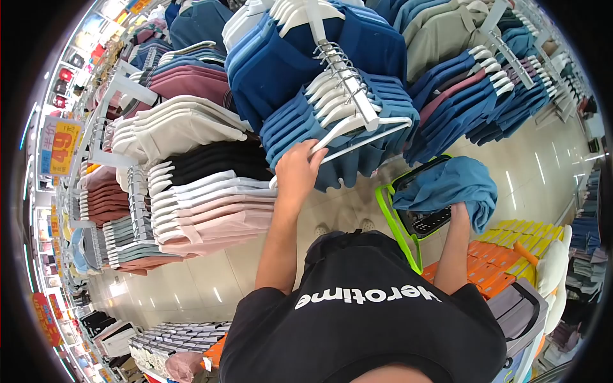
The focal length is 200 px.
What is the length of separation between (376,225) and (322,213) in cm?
43.0

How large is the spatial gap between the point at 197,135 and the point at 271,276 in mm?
437

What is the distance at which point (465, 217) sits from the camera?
36.5cm

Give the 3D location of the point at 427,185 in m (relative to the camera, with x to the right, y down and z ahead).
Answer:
(0.352, -0.060, 0.541)

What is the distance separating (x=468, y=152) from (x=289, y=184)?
1.804 m

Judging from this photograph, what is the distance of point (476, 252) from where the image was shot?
1103 mm

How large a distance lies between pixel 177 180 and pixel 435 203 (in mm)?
767

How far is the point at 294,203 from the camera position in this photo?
0.354 metres

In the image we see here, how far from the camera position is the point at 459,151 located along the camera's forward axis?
4.542 ft

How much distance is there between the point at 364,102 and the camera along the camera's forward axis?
24.3 cm

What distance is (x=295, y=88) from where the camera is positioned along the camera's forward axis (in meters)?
0.418

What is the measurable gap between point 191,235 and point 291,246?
0.313 m

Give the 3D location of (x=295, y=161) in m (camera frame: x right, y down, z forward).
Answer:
(-0.037, -0.078, 0.352)

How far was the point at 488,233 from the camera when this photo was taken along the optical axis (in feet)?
4.033

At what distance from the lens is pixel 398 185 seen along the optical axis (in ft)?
3.428

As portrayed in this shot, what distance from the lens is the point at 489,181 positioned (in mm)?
326

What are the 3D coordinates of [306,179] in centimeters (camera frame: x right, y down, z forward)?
(-1.7, -4.4, 35.2)
